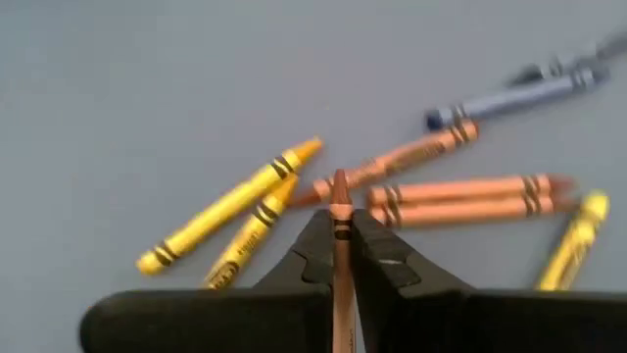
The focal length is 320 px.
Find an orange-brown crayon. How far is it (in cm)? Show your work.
Location: (512, 185)
Endpoints: (367, 196), (573, 181)
Apparent size = √((573 − 367)² + (196 − 181)²) = 207 px
Real size ≈ 9.4 cm
Depth = focal length × real size / apparent size = 320 × 9.4 / 207 = 14.5 cm
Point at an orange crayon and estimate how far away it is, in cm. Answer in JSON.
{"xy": [523, 206], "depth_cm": 13.5}
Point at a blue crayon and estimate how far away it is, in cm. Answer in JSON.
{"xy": [519, 97], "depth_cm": 15.2}
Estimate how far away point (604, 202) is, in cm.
13.4
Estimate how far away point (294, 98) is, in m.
0.155
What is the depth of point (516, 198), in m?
0.136
